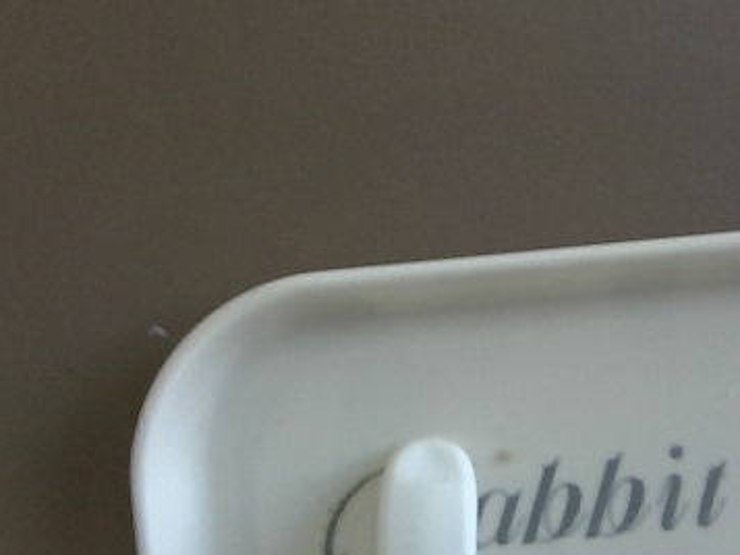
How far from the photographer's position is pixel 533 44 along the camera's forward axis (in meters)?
0.172

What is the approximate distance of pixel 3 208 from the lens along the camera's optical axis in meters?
0.184

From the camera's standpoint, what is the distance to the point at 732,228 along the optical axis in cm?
17.0

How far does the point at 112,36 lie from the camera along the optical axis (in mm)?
180

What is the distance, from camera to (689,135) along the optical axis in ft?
0.557

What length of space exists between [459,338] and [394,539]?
1.45 inches

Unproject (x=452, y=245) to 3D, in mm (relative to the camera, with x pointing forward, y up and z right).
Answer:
(176, 6, 15)

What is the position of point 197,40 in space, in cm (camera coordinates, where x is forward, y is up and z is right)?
(17.9, 4.4, -3.2)

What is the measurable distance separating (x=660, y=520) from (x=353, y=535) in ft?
0.182

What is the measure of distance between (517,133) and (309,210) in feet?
0.134

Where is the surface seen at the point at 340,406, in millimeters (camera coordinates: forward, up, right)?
(177, -23, -5)

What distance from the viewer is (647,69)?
6.69 inches

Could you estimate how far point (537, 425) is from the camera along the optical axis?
0.174 meters

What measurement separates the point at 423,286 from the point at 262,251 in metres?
0.032

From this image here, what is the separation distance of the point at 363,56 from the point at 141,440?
0.255 feet

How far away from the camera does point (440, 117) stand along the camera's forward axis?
0.175 m

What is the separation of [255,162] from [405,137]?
0.092 ft

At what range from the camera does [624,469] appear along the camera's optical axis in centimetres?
17.3
